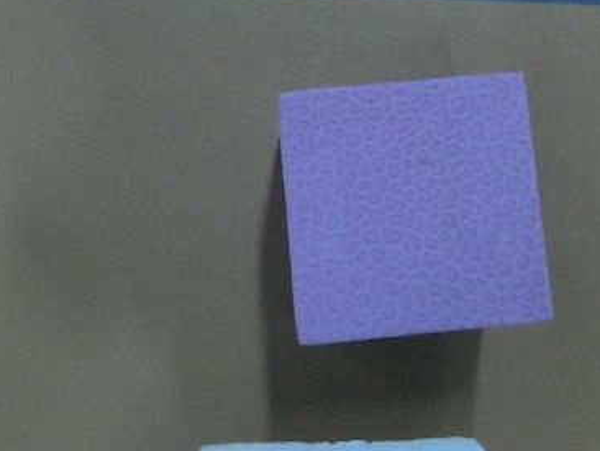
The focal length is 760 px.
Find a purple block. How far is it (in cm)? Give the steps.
Position in the image: (409, 176)
Opposite edges: (401, 82), (425, 332)
Size in the image = sqrt((425 - 401)^2 + (332 - 82)^2) = 251 px
Physical size: about 6.0 cm
Depth = focal length * physical size / size in the image = 760 * 6.0 / 251 = 18.2 cm
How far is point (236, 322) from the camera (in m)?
0.240
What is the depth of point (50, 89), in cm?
24.6
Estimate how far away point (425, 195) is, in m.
0.183
